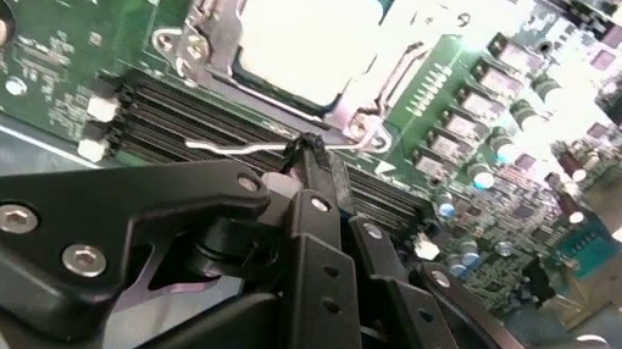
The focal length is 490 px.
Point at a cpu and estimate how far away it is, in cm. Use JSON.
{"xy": [311, 28], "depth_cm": 17.0}
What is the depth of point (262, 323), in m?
0.084
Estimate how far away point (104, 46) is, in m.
0.189
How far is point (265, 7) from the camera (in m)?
0.168
